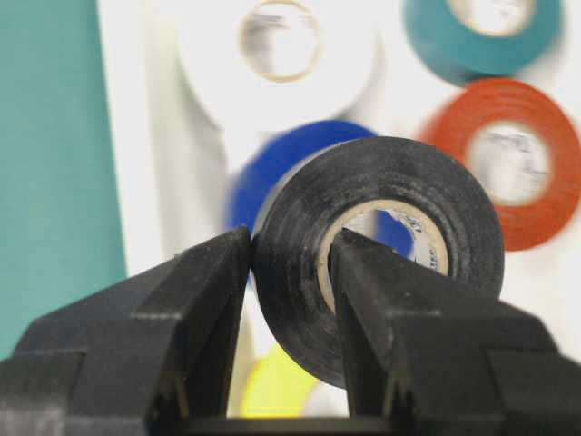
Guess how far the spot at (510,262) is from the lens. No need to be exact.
26 centimetres
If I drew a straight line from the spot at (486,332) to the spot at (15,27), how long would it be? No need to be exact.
23 centimetres
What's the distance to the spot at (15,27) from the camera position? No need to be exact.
24 centimetres
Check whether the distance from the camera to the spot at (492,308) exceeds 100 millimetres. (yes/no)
no
